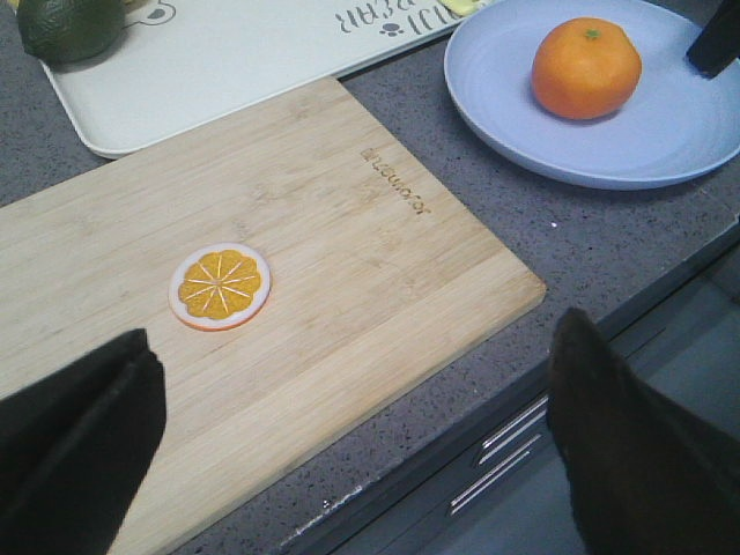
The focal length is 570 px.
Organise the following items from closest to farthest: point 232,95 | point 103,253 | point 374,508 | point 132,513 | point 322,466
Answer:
point 132,513 → point 322,466 → point 374,508 → point 103,253 → point 232,95

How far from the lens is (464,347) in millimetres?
312

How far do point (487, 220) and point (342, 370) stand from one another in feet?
0.476

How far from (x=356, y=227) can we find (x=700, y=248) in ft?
0.713

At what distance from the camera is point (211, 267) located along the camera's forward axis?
1.091 feet

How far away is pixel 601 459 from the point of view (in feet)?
0.286

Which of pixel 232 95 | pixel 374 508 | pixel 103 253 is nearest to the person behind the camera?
pixel 374 508

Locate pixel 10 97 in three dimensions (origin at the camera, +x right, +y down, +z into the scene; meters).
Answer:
(-0.281, -0.120, 0.447)

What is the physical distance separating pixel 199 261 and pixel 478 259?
0.166 metres

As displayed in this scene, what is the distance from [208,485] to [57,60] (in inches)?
14.16

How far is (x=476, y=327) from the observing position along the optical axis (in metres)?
0.317

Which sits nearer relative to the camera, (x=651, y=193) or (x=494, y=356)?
(x=494, y=356)

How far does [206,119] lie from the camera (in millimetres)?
430

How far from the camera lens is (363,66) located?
0.464 metres

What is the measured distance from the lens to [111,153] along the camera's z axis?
39.4 cm

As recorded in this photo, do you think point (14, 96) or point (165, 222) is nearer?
point (165, 222)

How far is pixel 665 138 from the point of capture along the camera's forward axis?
16.22 inches

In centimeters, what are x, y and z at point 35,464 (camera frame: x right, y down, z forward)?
(-3.9, 2.5, 6.7)

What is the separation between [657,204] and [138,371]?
1.235 ft

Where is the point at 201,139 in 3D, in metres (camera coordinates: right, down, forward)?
(-0.119, -0.079, 0.401)

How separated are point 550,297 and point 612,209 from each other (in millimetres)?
87

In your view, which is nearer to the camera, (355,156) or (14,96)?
(355,156)

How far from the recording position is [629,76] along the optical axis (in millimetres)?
385
